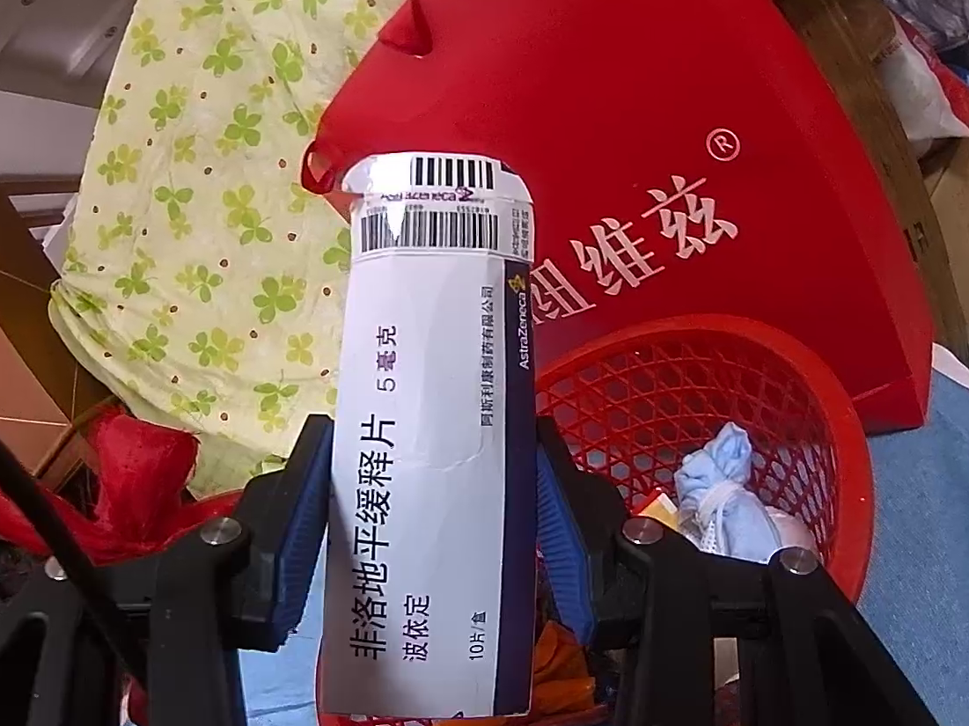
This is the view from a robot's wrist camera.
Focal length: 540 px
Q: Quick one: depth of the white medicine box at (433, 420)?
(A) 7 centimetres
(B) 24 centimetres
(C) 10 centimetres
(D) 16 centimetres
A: (C)
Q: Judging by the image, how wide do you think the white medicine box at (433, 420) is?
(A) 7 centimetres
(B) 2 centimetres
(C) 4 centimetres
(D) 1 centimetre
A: (C)
